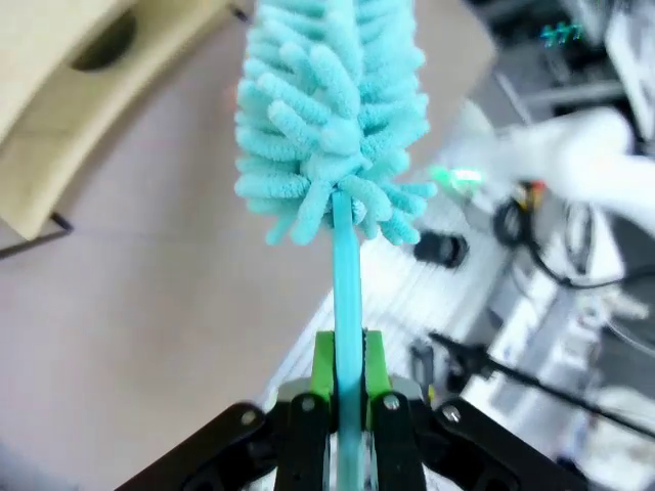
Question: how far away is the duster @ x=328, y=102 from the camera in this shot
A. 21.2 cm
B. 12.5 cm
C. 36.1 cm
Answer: B. 12.5 cm

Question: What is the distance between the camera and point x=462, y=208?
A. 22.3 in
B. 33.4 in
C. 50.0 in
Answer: B. 33.4 in

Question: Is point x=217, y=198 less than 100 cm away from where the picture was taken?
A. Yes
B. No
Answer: A. Yes

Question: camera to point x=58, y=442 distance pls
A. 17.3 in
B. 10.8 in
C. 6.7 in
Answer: A. 17.3 in

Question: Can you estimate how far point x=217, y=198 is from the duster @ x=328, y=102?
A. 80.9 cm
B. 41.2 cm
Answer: B. 41.2 cm

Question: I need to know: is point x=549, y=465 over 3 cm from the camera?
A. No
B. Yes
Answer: B. Yes

